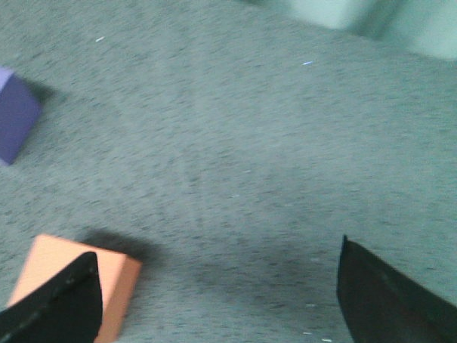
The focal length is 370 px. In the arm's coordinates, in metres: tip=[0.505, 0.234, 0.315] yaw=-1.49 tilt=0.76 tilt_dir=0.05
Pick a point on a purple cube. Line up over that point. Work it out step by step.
Purple cube: at (6, 109)
Where the gripper would land: (215, 309)
Offset right in the picture ≈ -0.164 m
Offset up in the picture ≈ 0.149 m
Picture right, in the arm's axes = (cos(yaw), sin(yaw)) = (cos(-1.49), sin(-1.49)) = (0.081, -0.997)
Picture up, in the arm's axes = (-sin(yaw), cos(yaw)) = (0.997, 0.081)
Move = offset right × picture right + offset up × picture up = -0.164 × (0.081, -0.997) + 0.149 × (0.997, 0.081) = (0.135, 0.176) m
Target = tip + move = (0.505, 0.234) + (0.135, 0.176) = (0.640, 0.410) m
Length of the move = √(0.135² + 0.176²) = 0.222 m
Lined up to begin with (within 0.02 m)? 0.222 ≥ 0.02, so no
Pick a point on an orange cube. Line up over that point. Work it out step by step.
Orange cube: at (51, 252)
Where the gripper would land: (215, 309)
Offset right in the picture ≈ -0.109 m
Offset up in the picture ≈ 0.034 m
Picture right, in the arm's axes = (cos(yaw), sin(yaw)) = (cos(-1.49), sin(-1.49)) = (0.081, -0.997)
Picture up, in the arm's axes = (-sin(yaw), cos(yaw)) = (0.997, 0.081)
Move = offset right × picture right + offset up × picture up = -0.109 × (0.081, -0.997) + 0.034 × (0.997, 0.081) = (0.025, 0.111) m
Target = tip + move = (0.505, 0.234) + (0.025, 0.111) = (0.530, 0.345) m
Length of the move = √(0.025² + 0.111²) = 0.114 m
Lined up to begin with (within 0.02 m)? 0.114 ≥ 0.02, so no
